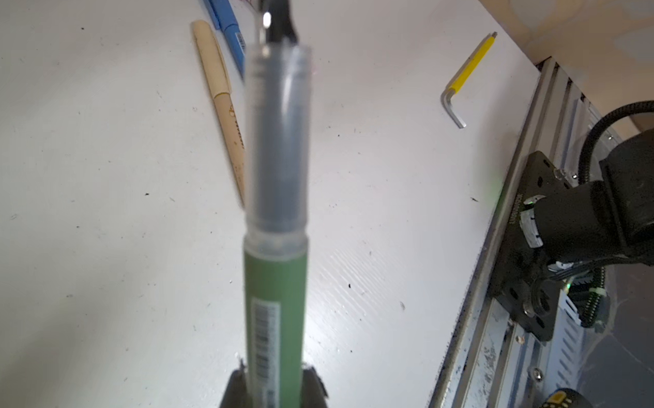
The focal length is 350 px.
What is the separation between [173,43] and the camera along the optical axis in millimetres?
233

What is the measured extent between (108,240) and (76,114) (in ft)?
0.246

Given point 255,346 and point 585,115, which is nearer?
point 255,346

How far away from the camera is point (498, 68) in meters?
0.476

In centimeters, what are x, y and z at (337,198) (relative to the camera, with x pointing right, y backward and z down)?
(0.5, -27.3, -0.5)

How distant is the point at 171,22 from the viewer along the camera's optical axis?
0.236 metres

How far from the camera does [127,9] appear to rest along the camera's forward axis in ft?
0.721

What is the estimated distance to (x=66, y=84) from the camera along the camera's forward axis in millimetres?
185

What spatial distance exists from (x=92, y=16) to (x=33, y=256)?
5.96 inches

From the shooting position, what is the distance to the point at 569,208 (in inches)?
13.62

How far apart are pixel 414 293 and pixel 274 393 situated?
234 mm

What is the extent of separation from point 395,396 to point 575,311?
0.814 feet

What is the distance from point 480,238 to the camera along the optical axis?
35.1cm

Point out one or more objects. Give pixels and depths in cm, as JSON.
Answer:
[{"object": "tan pen", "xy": [214, 89], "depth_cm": 23.4}, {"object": "green pen", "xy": [275, 313], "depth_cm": 6.3}]

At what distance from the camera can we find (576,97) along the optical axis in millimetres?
572

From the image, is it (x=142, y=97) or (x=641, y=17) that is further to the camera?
(x=641, y=17)

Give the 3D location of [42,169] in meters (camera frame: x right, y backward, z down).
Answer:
(-0.157, -0.167, -0.018)

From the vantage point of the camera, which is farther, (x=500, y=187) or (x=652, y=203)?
(x=500, y=187)
